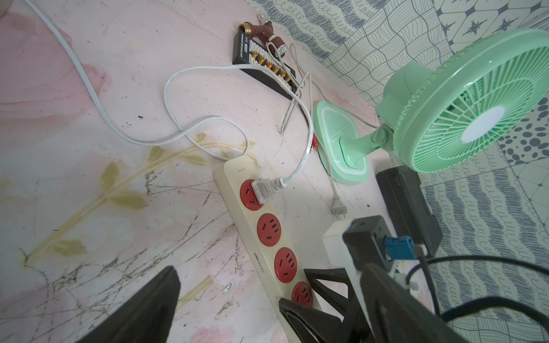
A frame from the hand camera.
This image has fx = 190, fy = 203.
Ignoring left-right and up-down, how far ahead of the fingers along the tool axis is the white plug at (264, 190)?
Roughly 13.6 cm.

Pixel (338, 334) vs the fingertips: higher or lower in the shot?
Lower.

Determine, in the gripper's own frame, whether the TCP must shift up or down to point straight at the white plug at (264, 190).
Down.

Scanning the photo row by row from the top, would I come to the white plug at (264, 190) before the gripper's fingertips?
Yes.

